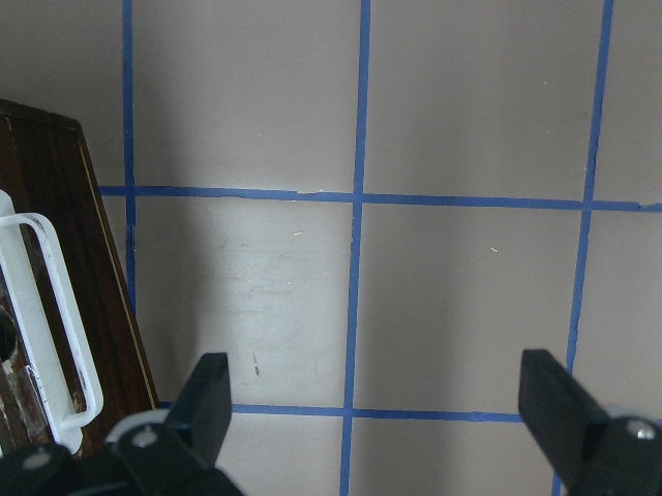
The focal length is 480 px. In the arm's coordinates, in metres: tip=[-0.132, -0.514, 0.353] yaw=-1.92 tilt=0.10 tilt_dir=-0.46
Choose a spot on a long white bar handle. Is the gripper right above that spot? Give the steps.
Long white bar handle: at (65, 423)
Spot straight below the gripper: (354, 248)
Error right in the picture ≈ -0.219 m
Error up in the picture ≈ -0.109 m
Picture right, in the arm's axes = (cos(yaw), sin(yaw)) = (cos(-1.92), sin(-1.92)) = (-0.342, -0.940)
Picture up, in the arm's axes = (-sin(yaw), cos(yaw)) = (0.940, -0.342)
Move = error right · picture right + error up · picture up = -0.219 · (-0.342, -0.940) + (-0.109) · (0.940, -0.342) = (-0.028, 0.243) m
Goal = tip + move = (-0.132, -0.514) + (-0.028, 0.243) = (-0.160, -0.271) m
Distance to move = √((-0.028)² + 0.243²) = 0.245 m
Lined up (within 0.02 m)? 0.245 ≥ 0.02, so no
